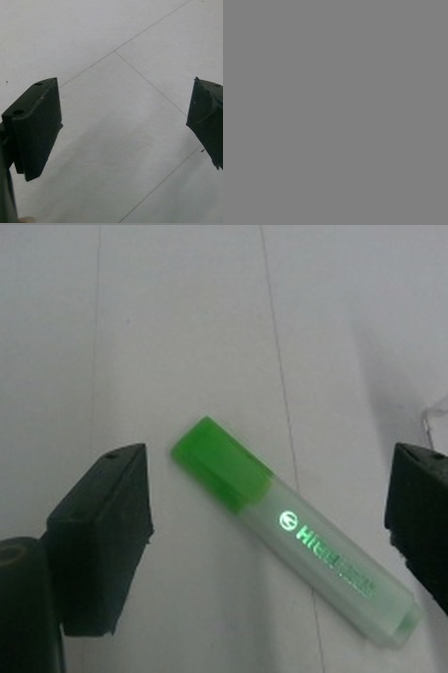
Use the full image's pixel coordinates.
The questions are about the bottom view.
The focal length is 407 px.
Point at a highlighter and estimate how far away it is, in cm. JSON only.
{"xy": [295, 535], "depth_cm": 16.3}
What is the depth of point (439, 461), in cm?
8.9
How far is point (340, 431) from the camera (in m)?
0.196
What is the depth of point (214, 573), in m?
0.167
